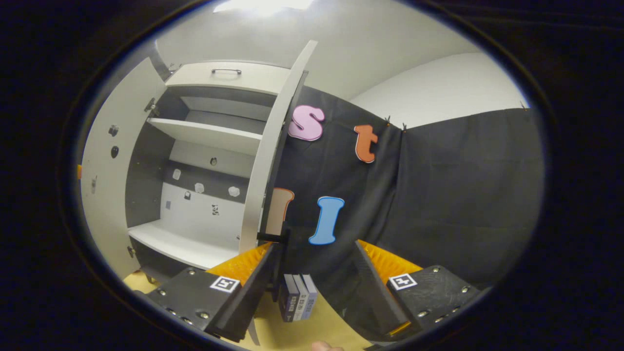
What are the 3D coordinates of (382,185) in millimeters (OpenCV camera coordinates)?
(417, 48, 845)

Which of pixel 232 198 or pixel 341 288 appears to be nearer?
pixel 232 198

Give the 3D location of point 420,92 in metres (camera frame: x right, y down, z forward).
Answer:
(0.918, -0.830, 0.878)

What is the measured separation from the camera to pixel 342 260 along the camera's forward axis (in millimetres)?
800

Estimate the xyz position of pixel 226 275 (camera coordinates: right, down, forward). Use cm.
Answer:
(-5.9, 7.5, 7.6)

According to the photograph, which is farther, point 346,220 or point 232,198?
point 346,220

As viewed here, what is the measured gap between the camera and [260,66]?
0.395 m

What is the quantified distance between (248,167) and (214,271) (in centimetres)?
61.8

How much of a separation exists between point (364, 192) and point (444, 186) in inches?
18.44

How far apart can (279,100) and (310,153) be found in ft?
2.101

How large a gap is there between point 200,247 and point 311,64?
196.3 centimetres

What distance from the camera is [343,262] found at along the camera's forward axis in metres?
0.803

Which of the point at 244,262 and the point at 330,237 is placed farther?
the point at 330,237

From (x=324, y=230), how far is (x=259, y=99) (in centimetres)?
75.0

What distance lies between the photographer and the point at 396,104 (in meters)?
1.108

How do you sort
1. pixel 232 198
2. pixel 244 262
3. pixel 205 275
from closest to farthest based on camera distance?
pixel 205 275, pixel 244 262, pixel 232 198

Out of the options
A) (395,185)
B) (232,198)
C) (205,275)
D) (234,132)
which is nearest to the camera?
(205,275)

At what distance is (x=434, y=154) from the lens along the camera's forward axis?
687 millimetres

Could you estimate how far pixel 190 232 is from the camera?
0.517m

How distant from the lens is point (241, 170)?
632 mm

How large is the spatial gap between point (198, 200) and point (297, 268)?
66.5cm

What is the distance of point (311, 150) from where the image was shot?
31.35 inches

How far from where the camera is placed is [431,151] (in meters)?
0.703
